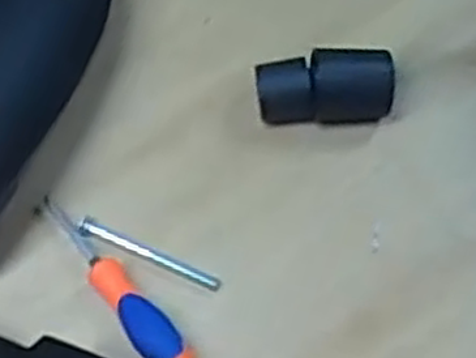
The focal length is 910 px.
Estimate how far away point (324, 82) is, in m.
0.721
